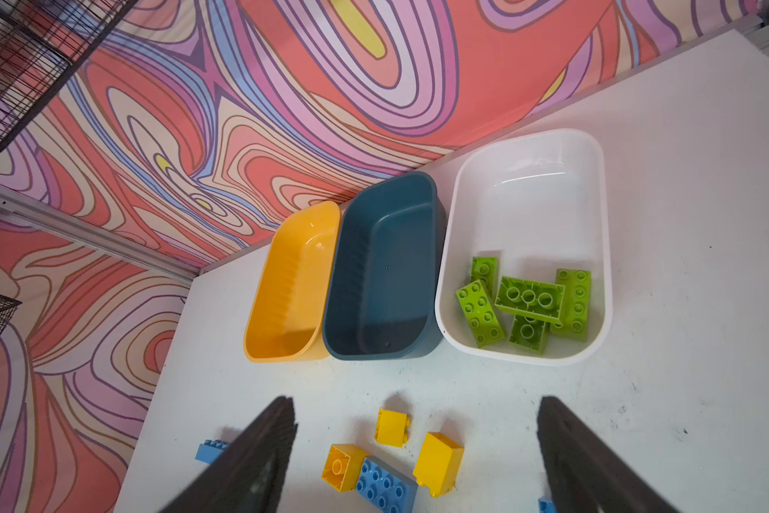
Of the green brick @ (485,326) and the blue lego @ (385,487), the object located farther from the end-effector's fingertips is the blue lego.
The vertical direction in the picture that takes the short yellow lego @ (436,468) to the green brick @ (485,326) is up.
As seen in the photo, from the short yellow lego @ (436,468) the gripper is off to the left.
